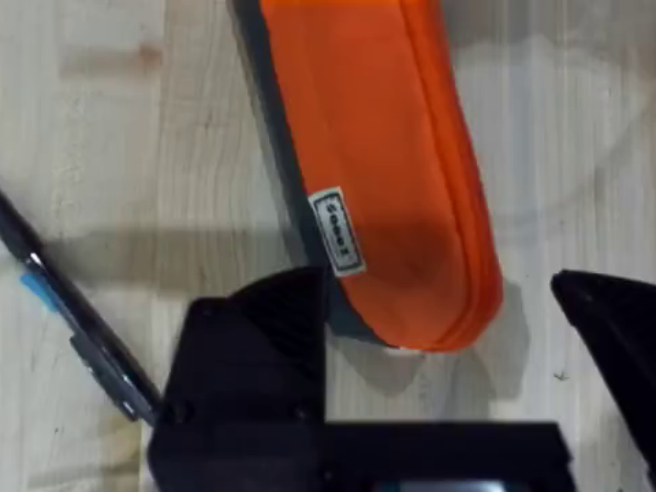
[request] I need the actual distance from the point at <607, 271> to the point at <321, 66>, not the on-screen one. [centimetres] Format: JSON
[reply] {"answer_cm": 21.1}
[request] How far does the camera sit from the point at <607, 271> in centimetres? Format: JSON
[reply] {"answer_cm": 29.2}
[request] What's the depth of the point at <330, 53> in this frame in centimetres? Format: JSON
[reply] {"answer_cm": 19.1}
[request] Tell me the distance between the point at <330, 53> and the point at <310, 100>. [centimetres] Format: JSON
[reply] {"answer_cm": 2.1}
